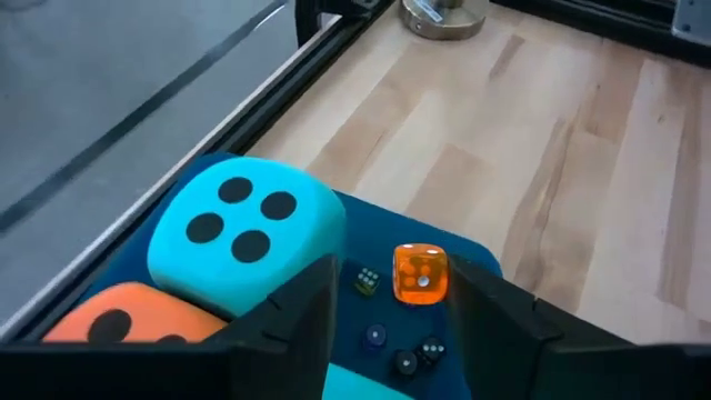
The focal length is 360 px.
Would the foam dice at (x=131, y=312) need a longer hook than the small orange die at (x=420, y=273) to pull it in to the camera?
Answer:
yes
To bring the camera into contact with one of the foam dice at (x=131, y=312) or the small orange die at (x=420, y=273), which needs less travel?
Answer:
the small orange die
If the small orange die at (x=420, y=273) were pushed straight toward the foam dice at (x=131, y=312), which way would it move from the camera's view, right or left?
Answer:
left
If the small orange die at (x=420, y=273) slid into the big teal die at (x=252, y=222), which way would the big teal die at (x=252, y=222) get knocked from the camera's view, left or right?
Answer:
left
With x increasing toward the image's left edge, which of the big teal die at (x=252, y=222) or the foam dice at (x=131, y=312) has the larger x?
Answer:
the foam dice
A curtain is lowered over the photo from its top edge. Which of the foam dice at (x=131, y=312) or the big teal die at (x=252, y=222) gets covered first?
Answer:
the big teal die
